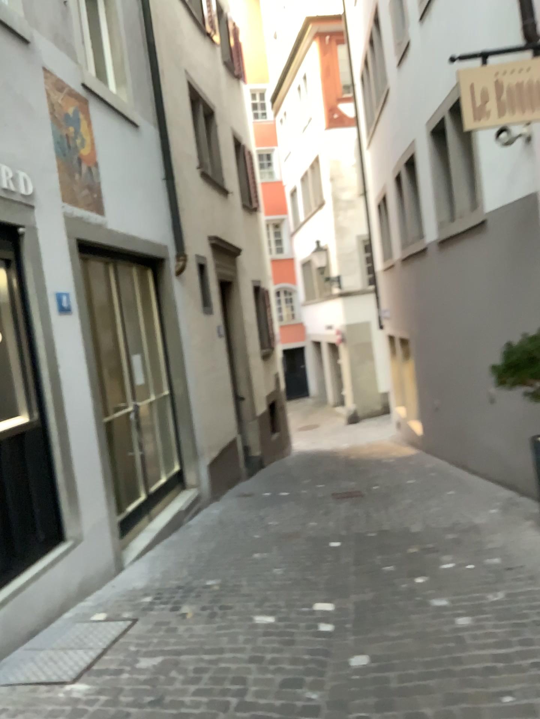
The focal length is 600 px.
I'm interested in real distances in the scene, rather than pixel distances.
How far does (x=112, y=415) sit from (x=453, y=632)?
9.49 ft

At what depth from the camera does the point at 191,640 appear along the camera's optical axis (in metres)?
3.10

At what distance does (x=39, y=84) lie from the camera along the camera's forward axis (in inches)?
158

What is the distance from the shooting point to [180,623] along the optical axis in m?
3.33

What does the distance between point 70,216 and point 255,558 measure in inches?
112

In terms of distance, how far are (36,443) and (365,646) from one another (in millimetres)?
2249

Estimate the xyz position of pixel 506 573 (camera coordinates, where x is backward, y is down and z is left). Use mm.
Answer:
(-3531, 1297, -1390)

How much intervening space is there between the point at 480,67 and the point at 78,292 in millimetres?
3147

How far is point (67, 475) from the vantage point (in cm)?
398

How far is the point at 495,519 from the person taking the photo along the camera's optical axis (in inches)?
186

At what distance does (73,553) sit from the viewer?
387 centimetres

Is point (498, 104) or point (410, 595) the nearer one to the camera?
point (410, 595)

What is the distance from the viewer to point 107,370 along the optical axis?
4.77 meters

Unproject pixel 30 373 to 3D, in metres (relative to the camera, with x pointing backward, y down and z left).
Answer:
(-3.87, 0.14, 1.52)

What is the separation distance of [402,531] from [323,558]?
2.67ft

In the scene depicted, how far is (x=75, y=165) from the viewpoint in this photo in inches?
179

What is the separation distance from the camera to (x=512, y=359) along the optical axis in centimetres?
423

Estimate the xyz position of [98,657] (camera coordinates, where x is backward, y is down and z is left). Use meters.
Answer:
(-3.01, 1.53, 0.85)

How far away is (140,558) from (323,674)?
2.43 meters
